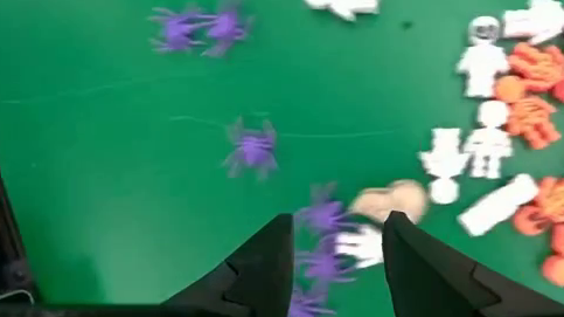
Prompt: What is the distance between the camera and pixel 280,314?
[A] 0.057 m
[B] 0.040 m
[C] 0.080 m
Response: [C]

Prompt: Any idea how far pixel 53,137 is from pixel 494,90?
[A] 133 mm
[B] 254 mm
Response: [B]

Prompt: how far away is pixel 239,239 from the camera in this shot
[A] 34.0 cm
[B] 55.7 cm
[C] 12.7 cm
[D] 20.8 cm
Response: [D]

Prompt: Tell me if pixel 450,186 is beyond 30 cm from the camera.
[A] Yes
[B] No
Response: [B]

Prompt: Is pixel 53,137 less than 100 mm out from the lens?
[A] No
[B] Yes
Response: [A]

